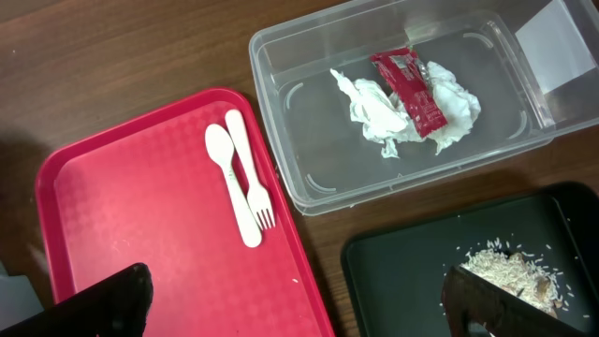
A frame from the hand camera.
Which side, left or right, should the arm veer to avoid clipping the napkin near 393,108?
left
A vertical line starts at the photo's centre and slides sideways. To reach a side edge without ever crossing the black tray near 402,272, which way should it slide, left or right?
left
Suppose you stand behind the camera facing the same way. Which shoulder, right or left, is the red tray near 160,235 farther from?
right
